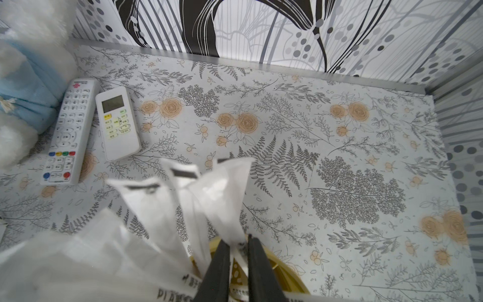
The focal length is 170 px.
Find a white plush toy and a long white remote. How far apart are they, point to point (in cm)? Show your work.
White plush toy: pixel (37, 65), depth ≈ 24.9 cm
Long white remote: pixel (63, 168), depth ≈ 26.3 cm
Offset in the image plane ≈ 14.4 cm
Depth offset = 26.3 − 24.9 = 1.4 cm
Distance = √(offset in the image plane² + depth offset²) = √(14.4² + 1.4²) = 14.5 cm
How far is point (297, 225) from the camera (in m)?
0.259
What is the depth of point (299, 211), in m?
0.265
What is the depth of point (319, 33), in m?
0.308
